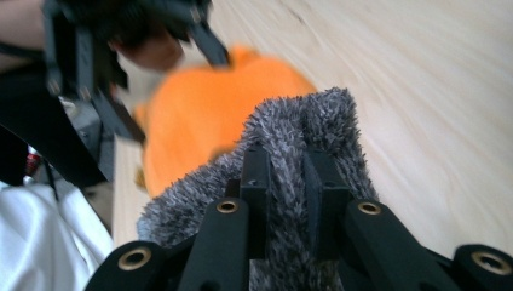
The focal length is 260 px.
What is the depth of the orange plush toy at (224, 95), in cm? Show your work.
True span ≈ 9.6 cm
Edges: (144, 147), (280, 60)
Span in pixels = √((280 − 144)² + (147 − 60)²) = 161 px
Distance from the camera = focal length × true span ÷ span in pixels = 260 × 9.6 ÷ 161 = 15.5 cm
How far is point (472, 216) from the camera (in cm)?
16.7
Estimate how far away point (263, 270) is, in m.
0.080
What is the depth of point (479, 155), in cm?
19.0
